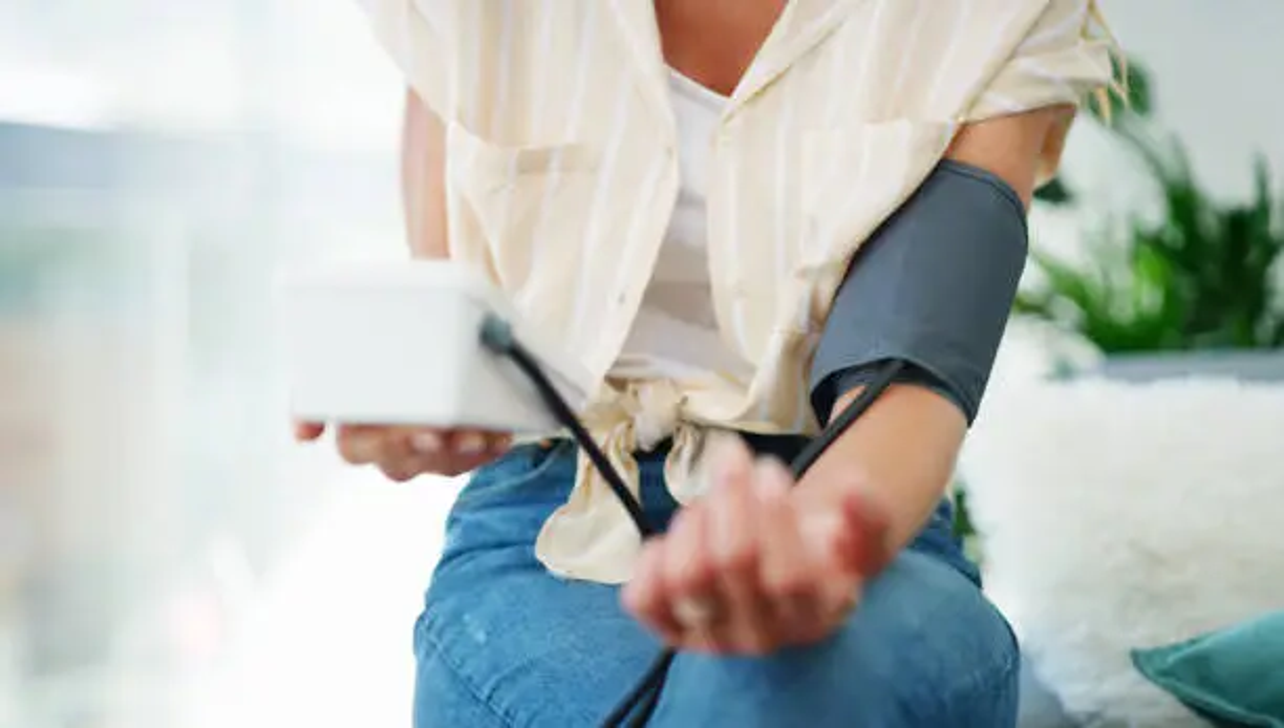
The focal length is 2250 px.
Input: Say the depth of the gray blood pressure cuff.
Output: approximately 1.23 m
